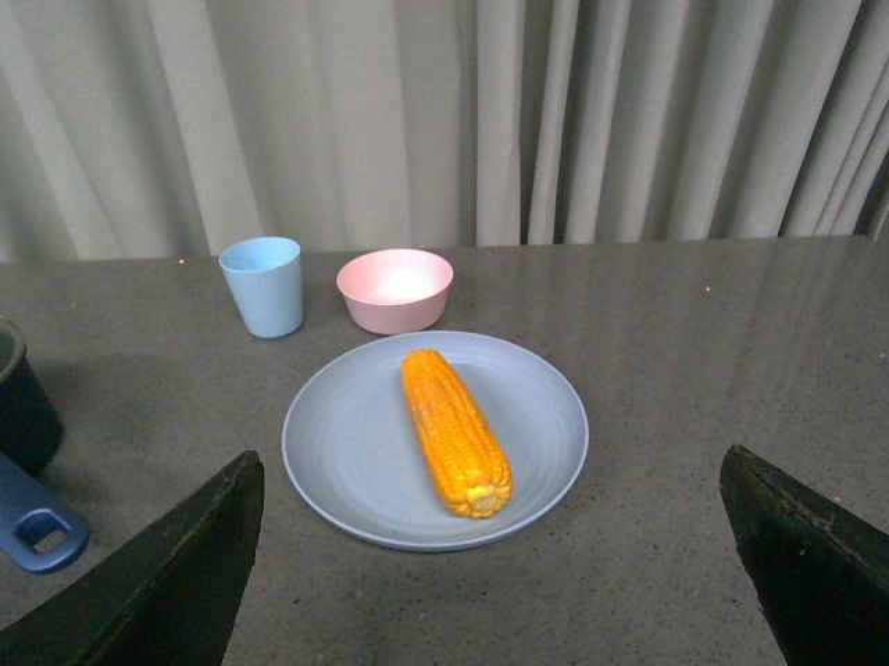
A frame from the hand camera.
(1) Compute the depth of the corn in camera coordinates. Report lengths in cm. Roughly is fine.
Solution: 35
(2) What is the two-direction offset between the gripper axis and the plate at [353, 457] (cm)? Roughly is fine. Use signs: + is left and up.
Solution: (8, -21)
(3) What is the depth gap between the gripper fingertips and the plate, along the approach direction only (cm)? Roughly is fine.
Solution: 23
